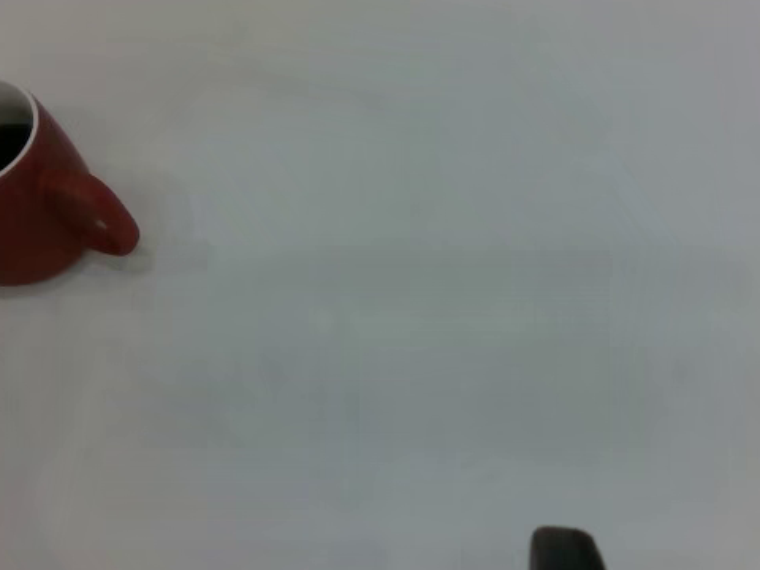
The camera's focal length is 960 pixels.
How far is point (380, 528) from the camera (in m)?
0.492
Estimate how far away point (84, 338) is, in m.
0.550
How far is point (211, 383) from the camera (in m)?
0.534
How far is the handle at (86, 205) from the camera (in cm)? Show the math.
Actual size ≈ 6.2 cm
Opposite edges: (55, 171), (129, 252)
Size in the image = √((129 − 55)² + (252 − 171)²) = 110 px
Distance = focal length × actual size ÷ size in the image = 960 × 6.2 ÷ 110 = 54.1 cm
